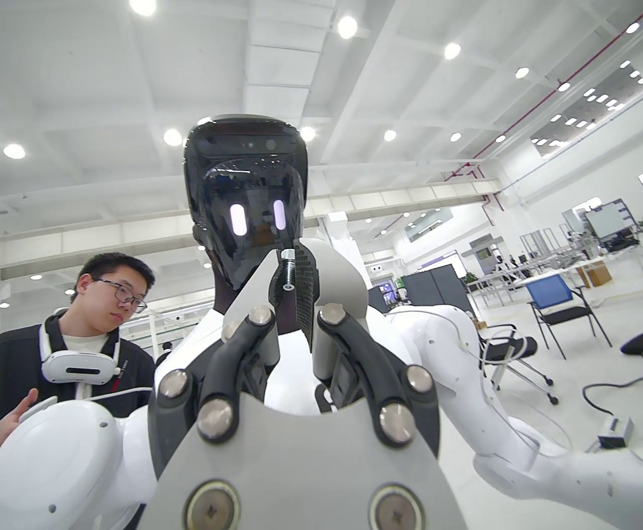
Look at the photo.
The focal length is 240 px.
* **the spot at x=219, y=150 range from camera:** 26 centimetres.
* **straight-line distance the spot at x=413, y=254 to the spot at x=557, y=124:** 433 centimetres.
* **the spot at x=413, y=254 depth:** 634 centimetres.
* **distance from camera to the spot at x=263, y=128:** 26 centimetres.
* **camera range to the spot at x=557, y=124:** 476 centimetres.
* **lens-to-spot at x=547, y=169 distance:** 504 centimetres.
